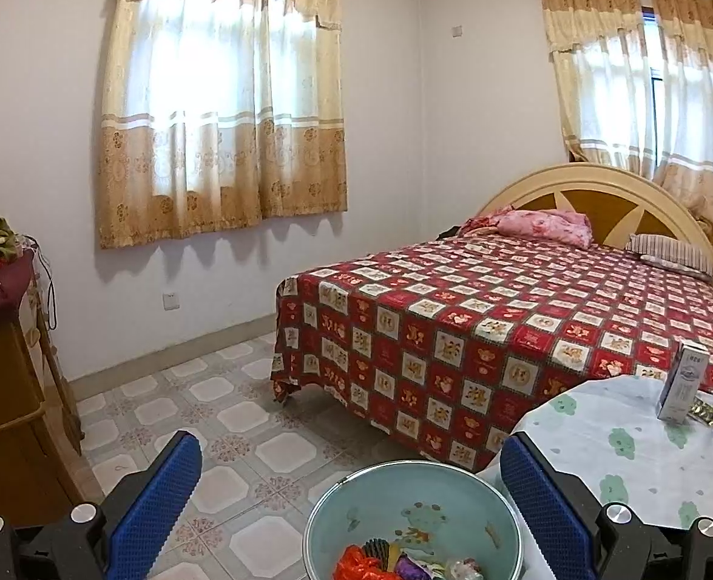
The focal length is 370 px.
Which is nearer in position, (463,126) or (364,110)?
(364,110)

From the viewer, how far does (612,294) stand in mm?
1073

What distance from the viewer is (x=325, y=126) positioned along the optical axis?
2.215 meters

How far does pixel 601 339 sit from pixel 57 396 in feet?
4.329

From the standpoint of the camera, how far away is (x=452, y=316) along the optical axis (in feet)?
2.944

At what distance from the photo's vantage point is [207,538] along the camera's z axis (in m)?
0.845

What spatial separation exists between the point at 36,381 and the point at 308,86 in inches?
84.69

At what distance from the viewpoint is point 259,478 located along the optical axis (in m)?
1.107

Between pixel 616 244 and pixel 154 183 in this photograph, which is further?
pixel 616 244

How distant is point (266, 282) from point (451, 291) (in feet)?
4.645

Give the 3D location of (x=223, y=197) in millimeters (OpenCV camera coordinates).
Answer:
(-686, -496, 1834)

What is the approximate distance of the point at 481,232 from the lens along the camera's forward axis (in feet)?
7.491

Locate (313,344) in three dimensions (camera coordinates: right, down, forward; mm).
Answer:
(-151, 190, 1302)

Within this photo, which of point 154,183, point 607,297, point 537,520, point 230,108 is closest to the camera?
point 537,520

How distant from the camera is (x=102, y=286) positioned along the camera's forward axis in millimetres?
1500

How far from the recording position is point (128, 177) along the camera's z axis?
1.443 m

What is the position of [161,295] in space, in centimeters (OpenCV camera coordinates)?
(-100.0, 0.8, 175.0)

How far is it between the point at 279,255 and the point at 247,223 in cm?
37.1

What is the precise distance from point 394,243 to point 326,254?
71.9 centimetres

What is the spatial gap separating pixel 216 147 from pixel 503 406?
5.555 feet

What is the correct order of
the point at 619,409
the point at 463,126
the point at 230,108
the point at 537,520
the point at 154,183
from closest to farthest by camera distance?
the point at 537,520
the point at 619,409
the point at 154,183
the point at 230,108
the point at 463,126

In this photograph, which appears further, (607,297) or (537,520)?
(607,297)

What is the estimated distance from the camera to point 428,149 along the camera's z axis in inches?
119.66
